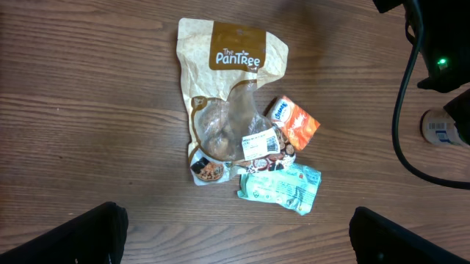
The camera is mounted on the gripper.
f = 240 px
### Turn the image a quarter turn counterclockwise. Which of the light-green packet at (286, 187) or the orange packet at (297, 125) would then be further right? Return JSON.
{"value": "the light-green packet"}

### If the gripper must move away from the light-green packet at (286, 187), should it shift left or right in this view? Return JSON.
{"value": "left"}

### To bring the light-green packet at (286, 187) within the gripper's grasp, should the gripper travel toward the camera image's left side? Return JSON.
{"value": "no"}

